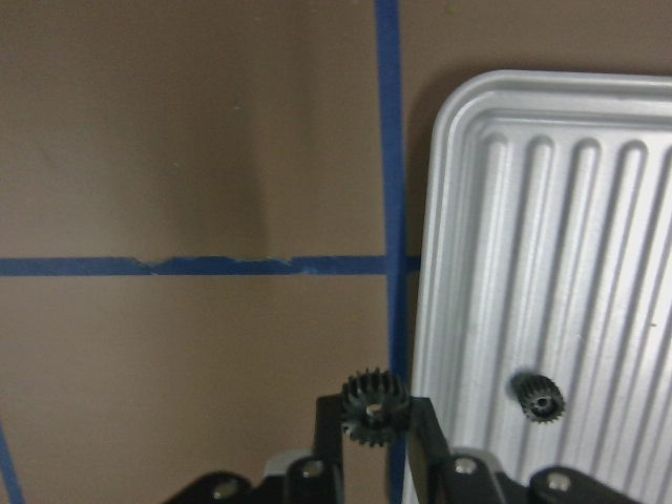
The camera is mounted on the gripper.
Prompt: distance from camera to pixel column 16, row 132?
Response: 23.3 cm.

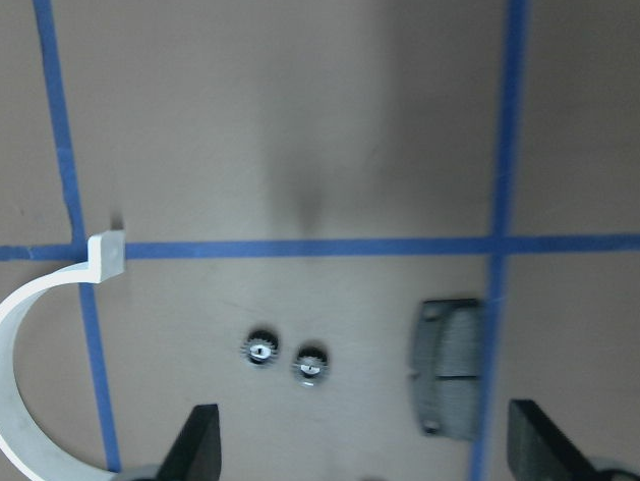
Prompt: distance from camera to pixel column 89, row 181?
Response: 27.0 cm.

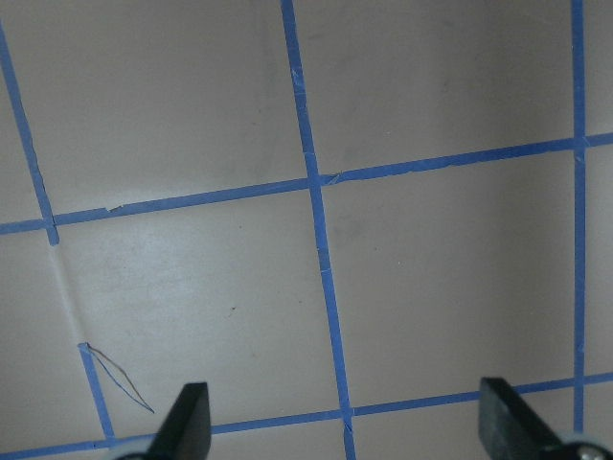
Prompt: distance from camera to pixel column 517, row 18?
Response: 37.2 cm.

